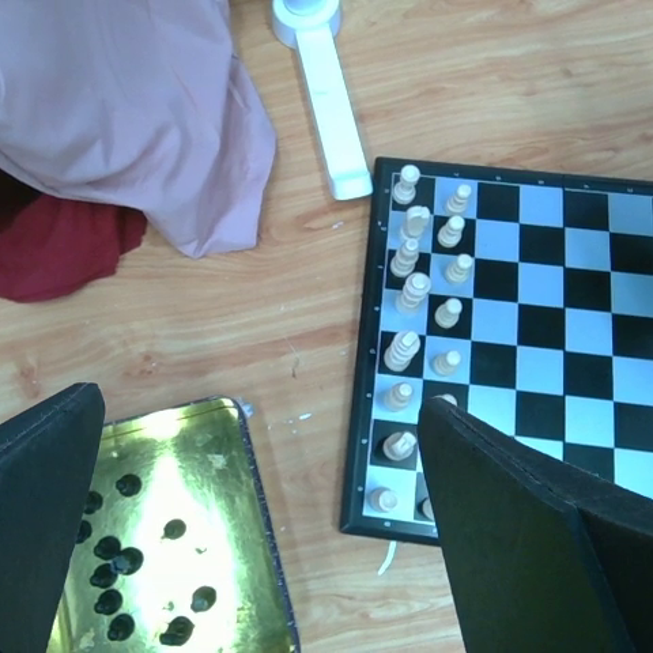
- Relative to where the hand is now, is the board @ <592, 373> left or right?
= right
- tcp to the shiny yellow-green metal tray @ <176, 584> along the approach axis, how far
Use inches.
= 1.6
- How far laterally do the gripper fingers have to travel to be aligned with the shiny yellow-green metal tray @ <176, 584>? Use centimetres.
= 5.7 left
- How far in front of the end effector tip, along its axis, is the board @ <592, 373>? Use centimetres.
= 15.8
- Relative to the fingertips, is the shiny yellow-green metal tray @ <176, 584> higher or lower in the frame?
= lower
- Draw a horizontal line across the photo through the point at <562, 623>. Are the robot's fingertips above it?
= yes
